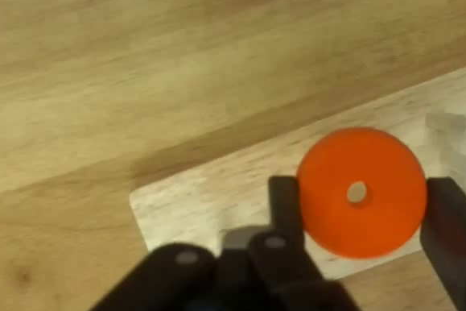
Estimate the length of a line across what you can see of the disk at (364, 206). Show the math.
Physical size: about 3.6 cm
Edges: (354, 127), (371, 258)
Apparent size = sqrt((371 - 354)^2 + (258 - 127)^2) = 132 px
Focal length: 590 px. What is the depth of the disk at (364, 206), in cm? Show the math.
Distance from the camera = focal length * physical size / apparent size = 590 * 3.6 / 132 = 16.1 cm
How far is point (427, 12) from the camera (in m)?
0.21
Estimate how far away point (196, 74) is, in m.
0.21
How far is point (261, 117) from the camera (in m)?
0.21
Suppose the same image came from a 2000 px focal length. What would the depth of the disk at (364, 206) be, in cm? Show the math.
Distance from the camera = focal length * physical size / apparent size = 2000 * 3.6 / 132 = 54.5 cm
